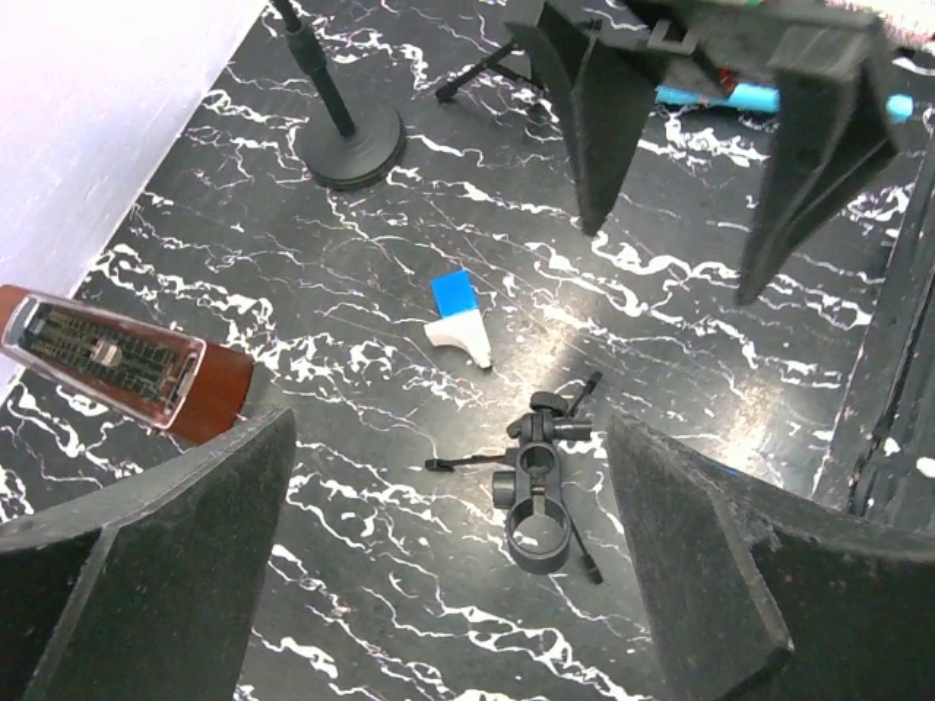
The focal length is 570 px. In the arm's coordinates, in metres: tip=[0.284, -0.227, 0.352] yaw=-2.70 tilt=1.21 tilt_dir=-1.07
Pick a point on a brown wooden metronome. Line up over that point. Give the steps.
Brown wooden metronome: at (180, 383)
Spot straight below the gripper: (513, 511)
Error right in the image ≈ -0.269 m
Error up in the image ≈ 0.098 m
Image right, in the arm's axes = (cos(yaw), sin(yaw)) = (cos(-2.70), sin(-2.70)) = (-0.904, -0.427)
Image up, in the arm's axes = (-sin(yaw), cos(yaw)) = (0.427, -0.904)
Move = error right × image right + error up × image up = -0.269 × (-0.904, -0.427) + 0.098 × (0.427, -0.904) = (0.285, 0.026) m
Goal = tip + move = (0.284, -0.227) + (0.285, 0.026) = (0.569, -0.201) m
Length of the move = √(0.285² + 0.026²) = 0.286 m
Lined up to begin with (within 0.02 m)? 0.286 ≥ 0.02, so no
